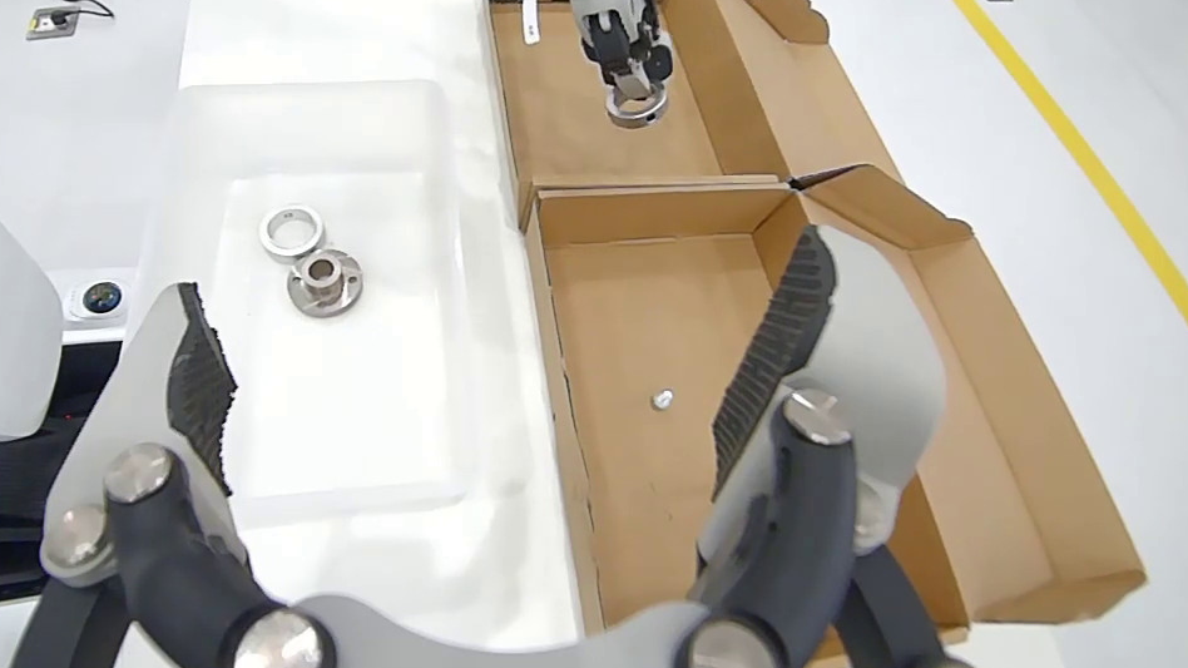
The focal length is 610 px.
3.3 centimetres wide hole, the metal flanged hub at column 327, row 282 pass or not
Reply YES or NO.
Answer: NO
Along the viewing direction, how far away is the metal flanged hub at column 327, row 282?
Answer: 44.3 centimetres
